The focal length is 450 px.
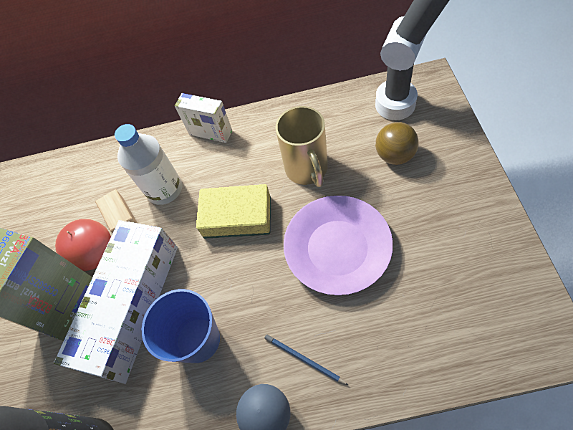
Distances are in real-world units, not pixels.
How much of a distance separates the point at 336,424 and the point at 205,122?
0.505 meters

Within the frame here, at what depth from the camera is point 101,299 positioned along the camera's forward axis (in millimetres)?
605

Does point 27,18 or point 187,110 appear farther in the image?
point 27,18

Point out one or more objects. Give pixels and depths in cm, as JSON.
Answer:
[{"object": "ball", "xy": [397, 143], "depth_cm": 67.7}, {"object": "block", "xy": [114, 209], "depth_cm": 72.0}, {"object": "sponge", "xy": [234, 211], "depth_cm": 68.1}, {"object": "box", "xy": [118, 302], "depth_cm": 60.0}]

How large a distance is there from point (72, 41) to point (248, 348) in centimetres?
68.7

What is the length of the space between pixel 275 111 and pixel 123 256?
1.222 feet

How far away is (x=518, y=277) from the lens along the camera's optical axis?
0.621 metres

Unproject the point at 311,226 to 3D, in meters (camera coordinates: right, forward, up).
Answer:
(0.039, 0.688, -0.018)

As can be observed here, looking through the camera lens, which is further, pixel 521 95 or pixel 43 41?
pixel 521 95

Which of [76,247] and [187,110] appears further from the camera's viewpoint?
[187,110]

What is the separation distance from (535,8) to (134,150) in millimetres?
2032

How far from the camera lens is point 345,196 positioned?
2.262 ft

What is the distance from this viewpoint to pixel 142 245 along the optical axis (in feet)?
2.087

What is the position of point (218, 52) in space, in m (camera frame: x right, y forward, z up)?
(-0.146, 0.963, 0.350)

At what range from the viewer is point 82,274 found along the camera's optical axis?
2.112 ft

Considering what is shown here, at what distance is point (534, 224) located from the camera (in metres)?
1.503

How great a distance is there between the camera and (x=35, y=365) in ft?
2.125

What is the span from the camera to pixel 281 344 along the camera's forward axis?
0.611m
